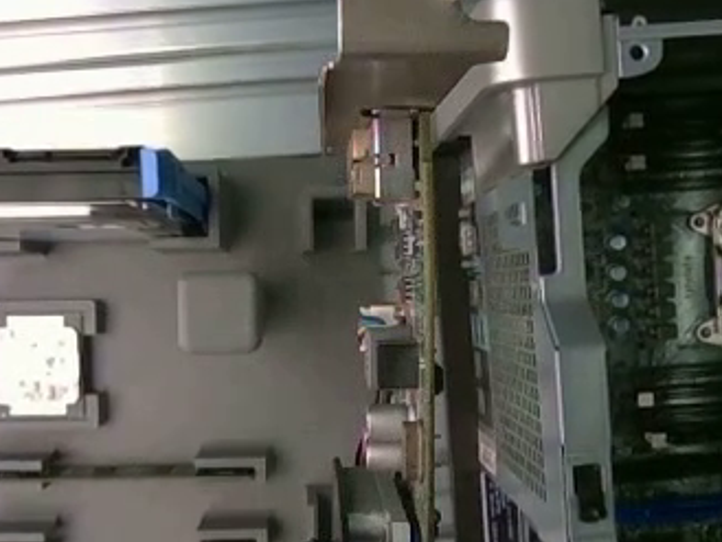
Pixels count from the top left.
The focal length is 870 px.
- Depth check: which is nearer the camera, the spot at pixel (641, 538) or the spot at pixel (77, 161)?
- the spot at pixel (77, 161)
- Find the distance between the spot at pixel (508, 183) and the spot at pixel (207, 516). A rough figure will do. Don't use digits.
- twenty-five centimetres
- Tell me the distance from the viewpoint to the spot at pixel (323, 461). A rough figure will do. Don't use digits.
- forty-five centimetres
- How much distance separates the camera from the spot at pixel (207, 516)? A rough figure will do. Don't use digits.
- forty-four centimetres
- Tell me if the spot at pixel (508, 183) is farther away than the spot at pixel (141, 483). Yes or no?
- no
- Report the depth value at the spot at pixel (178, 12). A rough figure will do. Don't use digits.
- forty-five centimetres
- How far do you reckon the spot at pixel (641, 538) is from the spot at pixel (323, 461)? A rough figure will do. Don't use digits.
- seventeen centimetres
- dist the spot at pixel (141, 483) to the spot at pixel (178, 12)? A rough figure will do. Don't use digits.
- twenty-four centimetres
